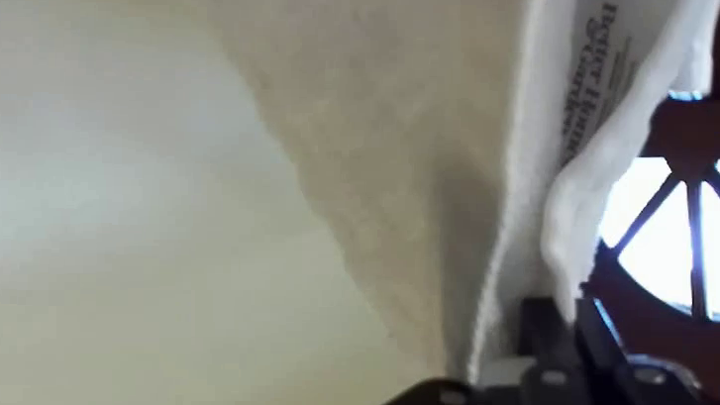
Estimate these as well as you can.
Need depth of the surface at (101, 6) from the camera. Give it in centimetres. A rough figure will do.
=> Looks like 131 centimetres.
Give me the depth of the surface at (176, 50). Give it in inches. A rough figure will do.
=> The surface at (176, 50) sits about 55 inches away.
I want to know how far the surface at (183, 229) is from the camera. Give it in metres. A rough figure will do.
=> 1.41 metres from the camera.
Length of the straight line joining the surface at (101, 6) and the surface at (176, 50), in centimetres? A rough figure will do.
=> Roughly 14 centimetres in a straight line.
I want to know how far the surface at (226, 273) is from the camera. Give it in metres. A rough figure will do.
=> It's 1.46 metres away.
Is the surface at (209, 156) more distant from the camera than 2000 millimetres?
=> no
